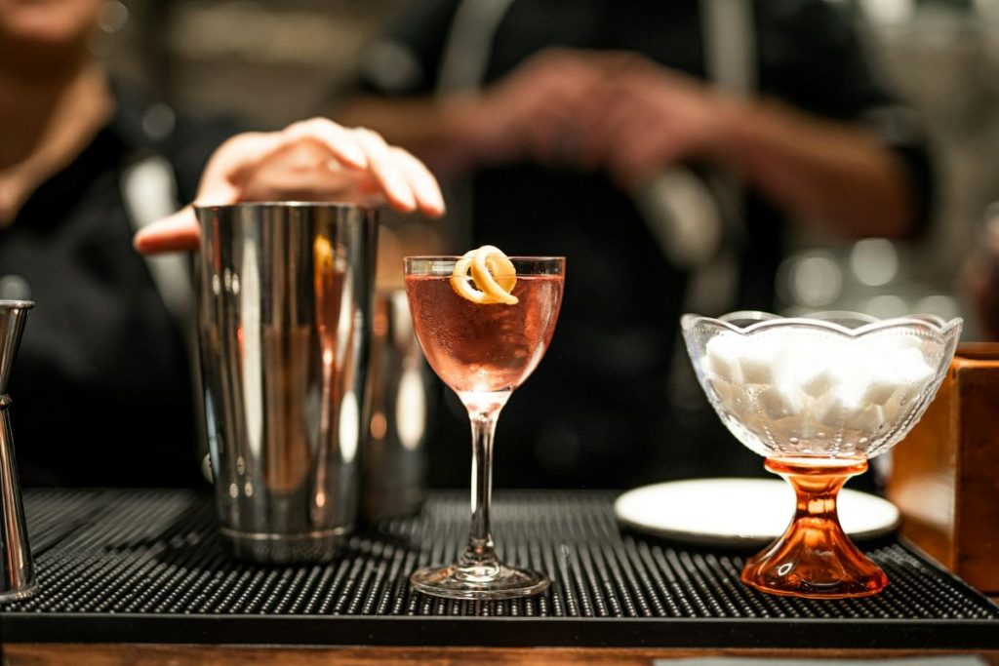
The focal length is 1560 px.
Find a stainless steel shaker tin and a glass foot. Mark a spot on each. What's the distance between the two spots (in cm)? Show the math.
Stainless steel shaker tin: pixel (287, 371), depth: about 74.6 cm
Glass foot: pixel (815, 541), depth: about 71.0 cm
Difference in the image plane: about 25.7 cm
Depth difference = 74.6 - 71.0 = 3.6 cm
Straight-line distance = sqrt(difference in the image plane^2 + depth difference^2) = sqrt(25.7^2 + 3.6^2) = 26.0 cm
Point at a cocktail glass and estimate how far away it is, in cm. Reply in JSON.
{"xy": [484, 391], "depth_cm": 72.9}
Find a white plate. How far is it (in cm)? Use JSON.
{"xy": [740, 510], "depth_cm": 82.2}
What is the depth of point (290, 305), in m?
0.743
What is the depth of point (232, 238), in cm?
74.4
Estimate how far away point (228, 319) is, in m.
0.751
